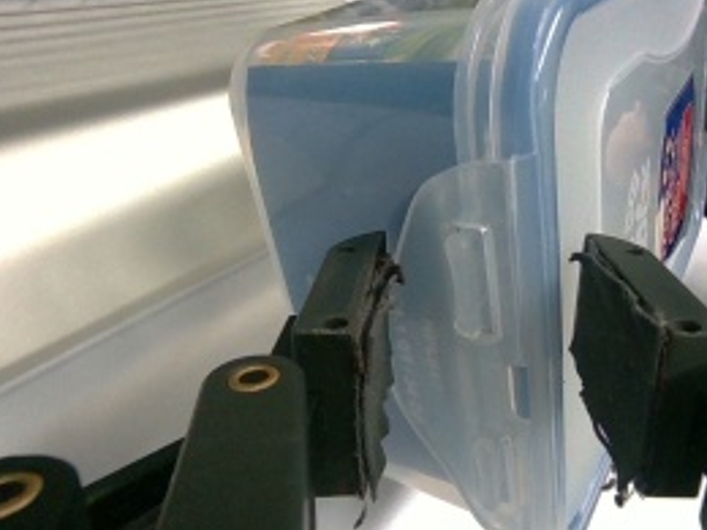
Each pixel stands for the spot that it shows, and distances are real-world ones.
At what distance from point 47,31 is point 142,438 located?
191 millimetres

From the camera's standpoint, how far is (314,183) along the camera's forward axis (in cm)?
12.9

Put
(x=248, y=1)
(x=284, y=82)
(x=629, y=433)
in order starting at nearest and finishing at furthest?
(x=629, y=433)
(x=284, y=82)
(x=248, y=1)

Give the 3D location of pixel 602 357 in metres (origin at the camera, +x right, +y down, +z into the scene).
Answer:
(0.039, 0.014, 0.088)

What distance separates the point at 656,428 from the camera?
0.239ft

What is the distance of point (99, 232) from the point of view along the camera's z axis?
220 mm

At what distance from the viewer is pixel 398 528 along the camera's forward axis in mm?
203

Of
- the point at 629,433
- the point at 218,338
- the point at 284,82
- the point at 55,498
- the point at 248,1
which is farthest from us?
the point at 248,1

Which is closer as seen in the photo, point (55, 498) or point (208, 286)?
point (55, 498)

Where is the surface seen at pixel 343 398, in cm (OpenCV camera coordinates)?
(-0.1, 1.7, 7.7)

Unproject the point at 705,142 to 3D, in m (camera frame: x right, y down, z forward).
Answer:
(0.147, -0.051, 0.229)

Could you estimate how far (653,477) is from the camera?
0.075 m

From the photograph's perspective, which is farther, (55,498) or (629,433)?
(629,433)

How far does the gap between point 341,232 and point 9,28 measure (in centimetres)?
21.8

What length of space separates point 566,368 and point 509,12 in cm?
6.4

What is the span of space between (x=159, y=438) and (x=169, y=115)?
0.145m

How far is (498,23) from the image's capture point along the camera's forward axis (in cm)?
8.7

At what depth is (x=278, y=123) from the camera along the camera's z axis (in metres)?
0.127

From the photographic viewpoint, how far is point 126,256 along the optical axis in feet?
0.715

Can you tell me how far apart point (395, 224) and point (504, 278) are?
27mm

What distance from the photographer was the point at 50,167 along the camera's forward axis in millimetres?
230

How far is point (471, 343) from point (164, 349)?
138 mm

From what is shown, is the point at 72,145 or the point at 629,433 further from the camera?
the point at 72,145
